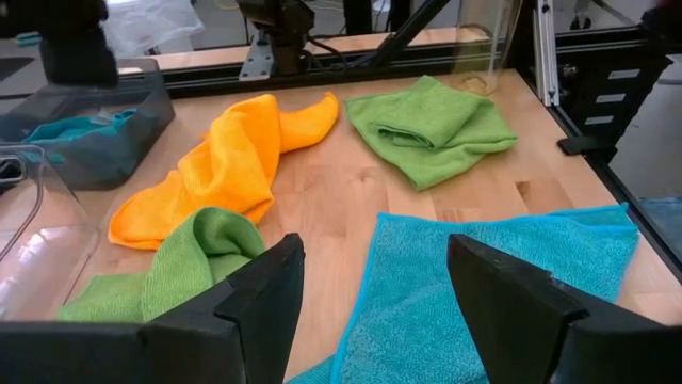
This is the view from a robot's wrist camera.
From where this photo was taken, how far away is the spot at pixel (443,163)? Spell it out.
thirty-nine centimetres
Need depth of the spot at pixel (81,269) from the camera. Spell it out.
thirty-five centimetres
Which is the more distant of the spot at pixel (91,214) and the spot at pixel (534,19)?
the spot at pixel (534,19)
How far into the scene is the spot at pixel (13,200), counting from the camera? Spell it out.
forty-three centimetres
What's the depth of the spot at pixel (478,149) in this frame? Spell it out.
forty centimetres
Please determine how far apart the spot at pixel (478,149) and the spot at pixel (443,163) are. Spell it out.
five centimetres
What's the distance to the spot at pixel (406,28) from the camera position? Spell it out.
fifty centimetres
